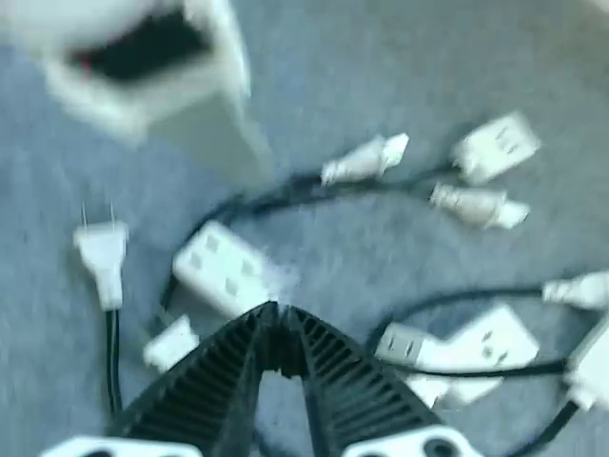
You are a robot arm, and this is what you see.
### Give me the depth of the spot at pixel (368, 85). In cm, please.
28.5 centimeters.

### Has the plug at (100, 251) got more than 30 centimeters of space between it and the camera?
No.

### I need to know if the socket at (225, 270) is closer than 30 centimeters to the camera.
Yes.

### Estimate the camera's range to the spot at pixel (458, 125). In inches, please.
11.3 inches.

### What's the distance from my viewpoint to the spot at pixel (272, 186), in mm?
243 millimeters.

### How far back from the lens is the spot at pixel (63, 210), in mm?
218 millimeters.

